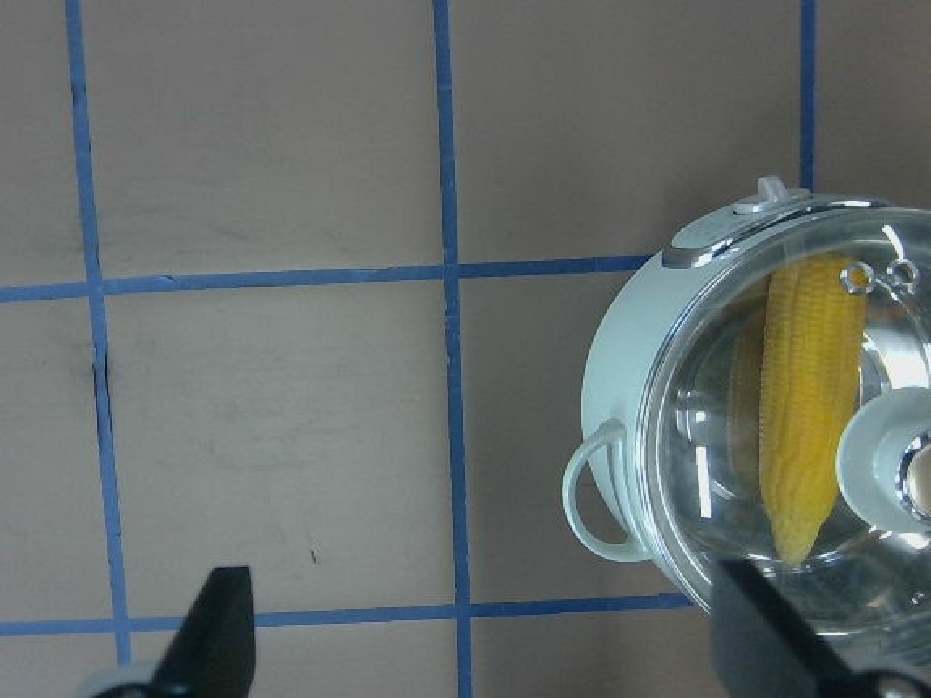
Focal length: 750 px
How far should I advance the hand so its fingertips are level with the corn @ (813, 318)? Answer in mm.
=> ~258 mm
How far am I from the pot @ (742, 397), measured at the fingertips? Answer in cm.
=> ~34.3 cm
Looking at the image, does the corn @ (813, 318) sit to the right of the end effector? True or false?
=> true
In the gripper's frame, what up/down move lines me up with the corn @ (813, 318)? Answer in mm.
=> up by 27 mm
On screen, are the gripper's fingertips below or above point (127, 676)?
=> above
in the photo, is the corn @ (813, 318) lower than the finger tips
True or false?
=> false
